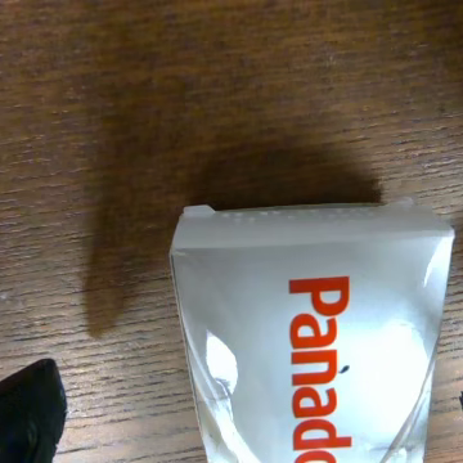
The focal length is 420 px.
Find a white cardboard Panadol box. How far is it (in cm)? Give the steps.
Location: (311, 283)
Edges: (184, 332), (439, 332)
Size in pixels = 439 - 184 = 255 px
True size ≈ 4.8 cm
Distance = focal length × true size / size in pixels = 420 × 4.8 / 255 = 7.9 cm
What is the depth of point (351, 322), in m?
0.076
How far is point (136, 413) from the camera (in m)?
0.116
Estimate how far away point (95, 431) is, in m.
0.117
